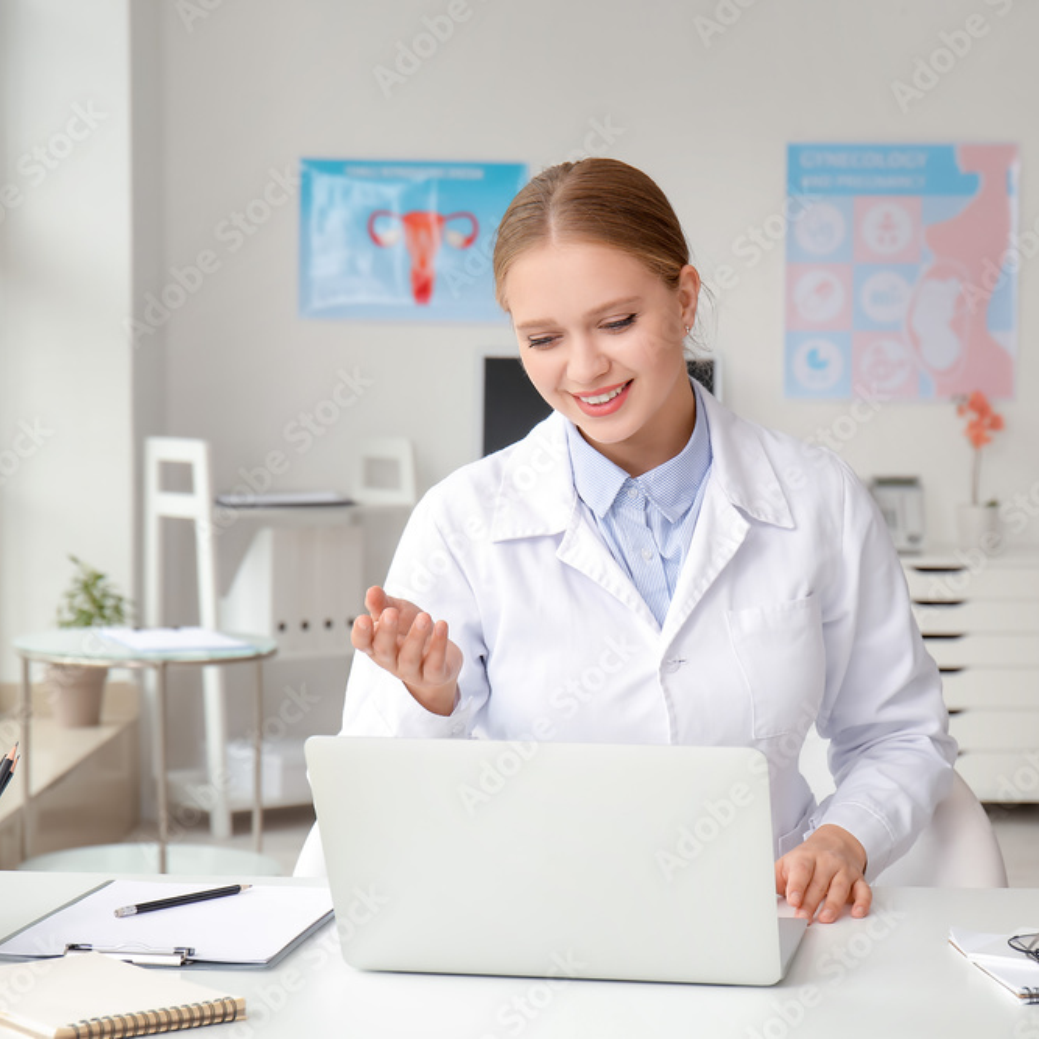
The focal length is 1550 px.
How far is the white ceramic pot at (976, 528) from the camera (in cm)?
441.0
